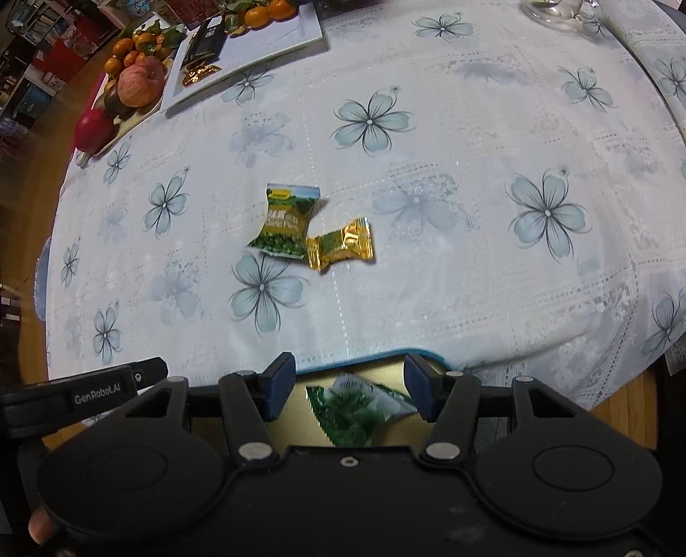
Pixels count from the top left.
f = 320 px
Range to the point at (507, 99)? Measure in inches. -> Roughly 9.9 inches
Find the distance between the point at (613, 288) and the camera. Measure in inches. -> Roughly 7.6 inches
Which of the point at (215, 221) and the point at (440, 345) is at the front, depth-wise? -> The point at (440, 345)
